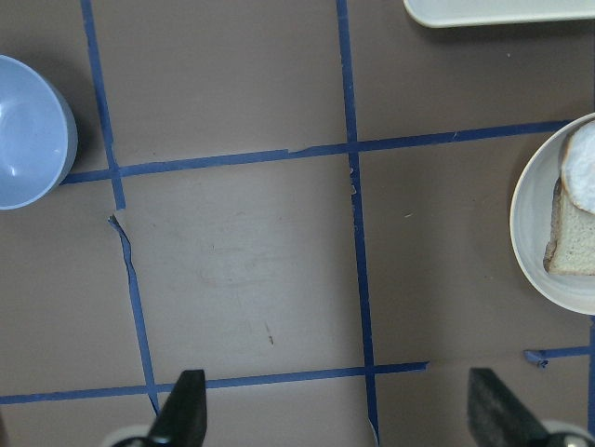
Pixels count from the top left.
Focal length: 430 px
how much to move the arm left or right and up or down so it lines up with the bread at (571, 246)
[centimetres]
=> right 25.2, up 0.7
I want to know the distance between the gripper fingertips and the plate at (571, 292). [centimetres] Leave out the unit.
=> 38.2
If the end effector travels 10 cm straight along where it's pointed, does it stop short of the bread at (571, 246)?
=> Yes
